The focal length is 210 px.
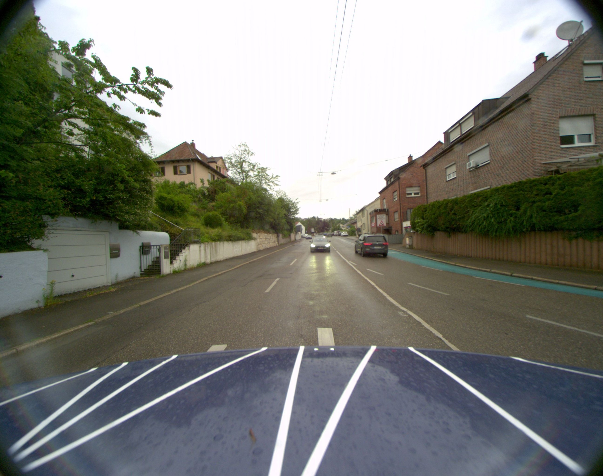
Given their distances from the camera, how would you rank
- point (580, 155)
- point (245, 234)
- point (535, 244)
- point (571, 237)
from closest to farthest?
point (571, 237) → point (535, 244) → point (580, 155) → point (245, 234)

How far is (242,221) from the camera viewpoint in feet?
67.5

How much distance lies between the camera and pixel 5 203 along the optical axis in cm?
493

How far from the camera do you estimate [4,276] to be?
483cm

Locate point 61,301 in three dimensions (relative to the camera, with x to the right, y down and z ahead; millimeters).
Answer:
(-7517, 1908, 6609)

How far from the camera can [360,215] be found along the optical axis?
188 ft

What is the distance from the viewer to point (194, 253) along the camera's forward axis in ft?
40.7

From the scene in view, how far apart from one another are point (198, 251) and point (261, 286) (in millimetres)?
6981

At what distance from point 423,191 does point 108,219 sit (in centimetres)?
3034

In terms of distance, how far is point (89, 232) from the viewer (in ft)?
25.9

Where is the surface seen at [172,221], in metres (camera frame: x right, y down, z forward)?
(-8.28, -1.18, 13.45)

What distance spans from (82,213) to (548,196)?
18715mm

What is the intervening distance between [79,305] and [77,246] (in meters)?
2.54

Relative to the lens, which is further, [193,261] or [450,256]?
[450,256]

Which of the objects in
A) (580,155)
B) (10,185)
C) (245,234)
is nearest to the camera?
(10,185)

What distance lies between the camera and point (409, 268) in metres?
10.8

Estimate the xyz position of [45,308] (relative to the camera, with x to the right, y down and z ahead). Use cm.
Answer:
(-674, 178, 555)

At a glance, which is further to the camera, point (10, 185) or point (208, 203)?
point (208, 203)

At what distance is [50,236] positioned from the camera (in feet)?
21.7

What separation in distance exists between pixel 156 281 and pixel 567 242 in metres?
17.8

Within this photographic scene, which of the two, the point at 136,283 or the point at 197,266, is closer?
the point at 136,283

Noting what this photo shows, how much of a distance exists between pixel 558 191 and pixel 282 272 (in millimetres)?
12360

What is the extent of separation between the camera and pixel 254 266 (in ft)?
45.3
